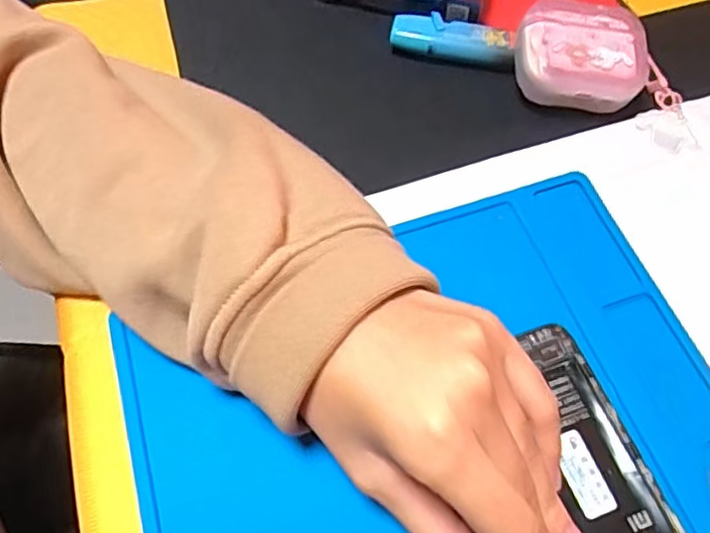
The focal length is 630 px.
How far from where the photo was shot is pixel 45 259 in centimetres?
26.6

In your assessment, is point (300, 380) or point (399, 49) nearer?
point (300, 380)

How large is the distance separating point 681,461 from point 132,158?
0.795ft

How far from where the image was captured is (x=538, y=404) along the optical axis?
0.212 meters

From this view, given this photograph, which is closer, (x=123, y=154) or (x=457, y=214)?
(x=123, y=154)

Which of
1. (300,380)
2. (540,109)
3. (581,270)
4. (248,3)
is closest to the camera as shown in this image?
(300,380)

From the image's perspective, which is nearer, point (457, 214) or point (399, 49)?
point (457, 214)

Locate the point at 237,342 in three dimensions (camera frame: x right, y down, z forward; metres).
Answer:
(-0.040, 0.026, 0.213)

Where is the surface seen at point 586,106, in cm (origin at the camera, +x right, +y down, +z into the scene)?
(11.9, -8.2, 31.8)

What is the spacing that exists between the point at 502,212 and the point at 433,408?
0.467ft

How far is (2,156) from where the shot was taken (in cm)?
26.5

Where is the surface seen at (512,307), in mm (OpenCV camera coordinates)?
(70, 18, 278)

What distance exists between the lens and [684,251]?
0.283 meters

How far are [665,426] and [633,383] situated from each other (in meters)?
0.020

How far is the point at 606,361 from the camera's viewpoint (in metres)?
0.261

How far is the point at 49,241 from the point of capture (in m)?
0.263

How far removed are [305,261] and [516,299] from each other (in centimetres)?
10.9

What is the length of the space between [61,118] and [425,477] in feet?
0.654

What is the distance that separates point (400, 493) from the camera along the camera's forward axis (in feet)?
0.675

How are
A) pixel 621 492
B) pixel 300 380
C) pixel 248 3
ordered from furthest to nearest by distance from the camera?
pixel 248 3 > pixel 621 492 > pixel 300 380

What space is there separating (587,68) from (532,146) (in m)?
0.045

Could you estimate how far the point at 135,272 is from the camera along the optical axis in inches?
9.02

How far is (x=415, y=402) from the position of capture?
0.180 metres
